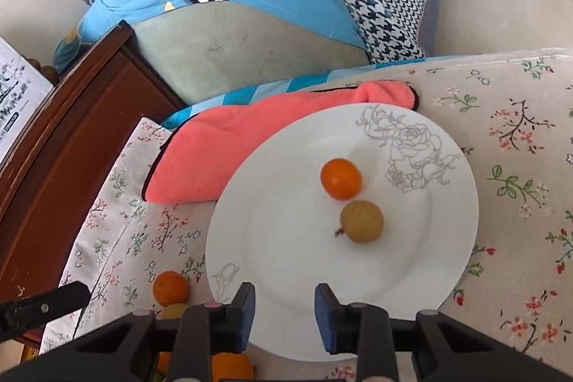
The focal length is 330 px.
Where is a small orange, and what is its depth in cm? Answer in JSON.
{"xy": [340, 177], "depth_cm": 22.6}
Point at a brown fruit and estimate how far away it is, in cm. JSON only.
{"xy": [362, 219], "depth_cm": 20.1}
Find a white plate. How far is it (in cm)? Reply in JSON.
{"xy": [275, 222], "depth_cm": 25.6}
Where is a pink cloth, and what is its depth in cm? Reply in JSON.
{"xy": [207, 149], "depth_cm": 32.6}
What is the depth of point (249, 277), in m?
0.235
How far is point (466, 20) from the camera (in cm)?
75.6
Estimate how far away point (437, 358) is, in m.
0.062
